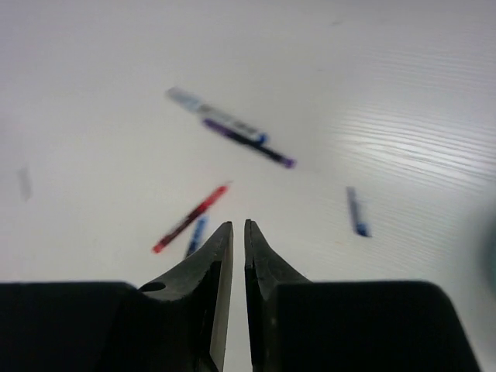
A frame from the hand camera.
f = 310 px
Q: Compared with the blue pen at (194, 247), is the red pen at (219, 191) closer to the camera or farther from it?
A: farther
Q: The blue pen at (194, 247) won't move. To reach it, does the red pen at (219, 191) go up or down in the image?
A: down
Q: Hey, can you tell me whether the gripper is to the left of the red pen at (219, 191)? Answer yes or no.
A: No
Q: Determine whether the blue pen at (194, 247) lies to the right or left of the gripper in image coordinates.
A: left
